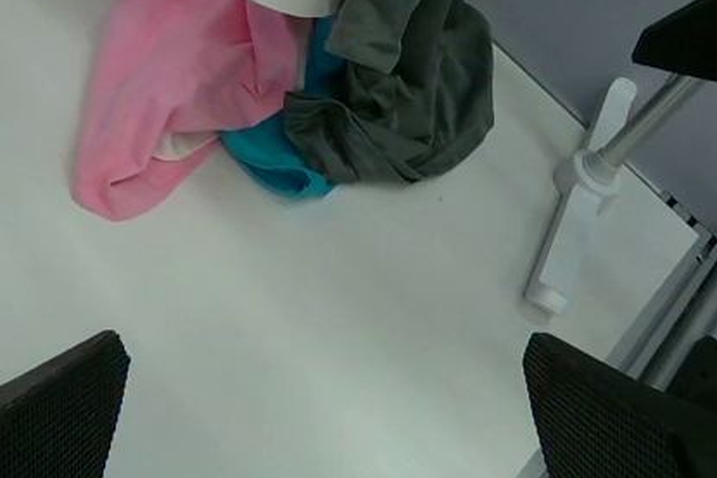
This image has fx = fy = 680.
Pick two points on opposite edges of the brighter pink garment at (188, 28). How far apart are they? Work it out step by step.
Real size ≈ 14.3 cm
Edge pixels: (111, 16), (300, 47)
Size in the image = sqrt((300 - 111)^2 + (47 - 16)^2) = 192 px
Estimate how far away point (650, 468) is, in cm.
9.4
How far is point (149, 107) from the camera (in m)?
0.437
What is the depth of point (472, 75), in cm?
67.8
